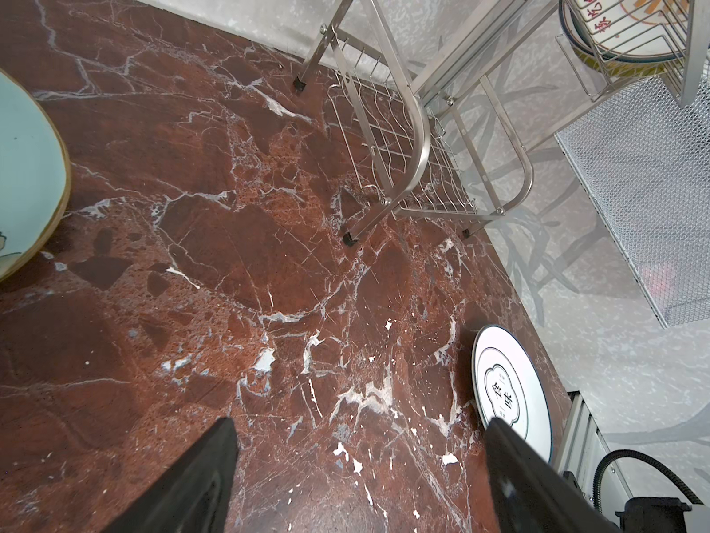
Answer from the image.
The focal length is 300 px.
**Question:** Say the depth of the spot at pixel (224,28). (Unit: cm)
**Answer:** 38.1cm

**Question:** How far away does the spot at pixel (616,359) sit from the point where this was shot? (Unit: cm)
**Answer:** 58.5cm

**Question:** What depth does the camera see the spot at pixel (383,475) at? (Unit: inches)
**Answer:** 11.2in

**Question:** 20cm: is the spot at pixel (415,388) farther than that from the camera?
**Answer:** yes

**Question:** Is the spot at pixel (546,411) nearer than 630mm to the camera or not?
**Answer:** yes

